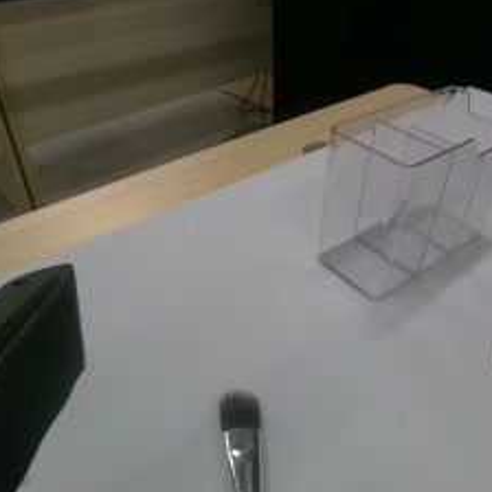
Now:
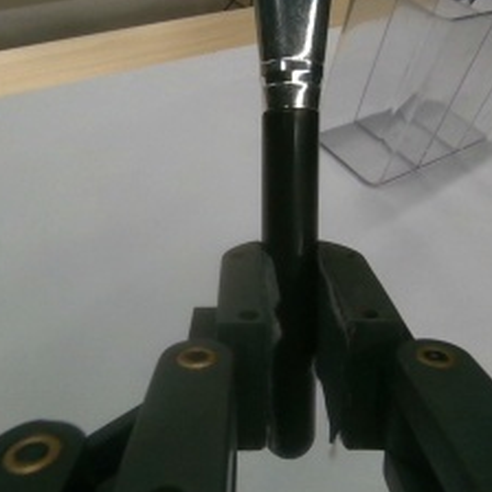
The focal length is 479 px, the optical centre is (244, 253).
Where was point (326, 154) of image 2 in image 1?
[330, 275]
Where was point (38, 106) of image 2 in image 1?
[78, 260]
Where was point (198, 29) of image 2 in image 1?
[211, 161]
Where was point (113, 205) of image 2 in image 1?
[146, 347]
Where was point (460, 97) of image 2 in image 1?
[441, 214]
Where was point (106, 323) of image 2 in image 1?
[147, 462]
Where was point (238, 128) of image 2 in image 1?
[250, 257]
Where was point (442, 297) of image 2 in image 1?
[450, 404]
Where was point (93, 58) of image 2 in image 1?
[122, 202]
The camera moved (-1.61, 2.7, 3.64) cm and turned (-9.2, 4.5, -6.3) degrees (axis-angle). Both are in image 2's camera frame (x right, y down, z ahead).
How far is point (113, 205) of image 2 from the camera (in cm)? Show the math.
In image 1: (146, 347)
Lens distortion: small
With the camera's turn undone = (146, 347) rotated by (9.2, -4.5, 6.3) degrees = (102, 257)
Disparity in y = 257 - 205 = 52 px
Pixels from centre = 257 - 253 = 4 px
Depth = (focal length × move down - pixels from centre × move ahead) / disparity = (479 × 2.7 - 4 × 3.64) / 52 = (1293.3 - 14.56) / 52 = 1278.74 / 52 = 24.6 cm
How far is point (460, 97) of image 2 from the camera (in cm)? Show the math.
In image 1: (441, 214)
Lens distortion: small
With the camera's turn undone = (441, 214) rotated by (9.2, -4.5, 6.3) degrees = (409, 157)
Disparity in y = 157 - 97 = 60 px
Pixels from centre = 157 - 253 = -96 px
Depth = (focal length × move down - pixels from centre × move ahead) / disparity = (479 × 2.7 - (-96) × 3.64) / 60 = (1293.3 - (-349.44)) / 60 = 1642.74 / 60 = 27.4 cm
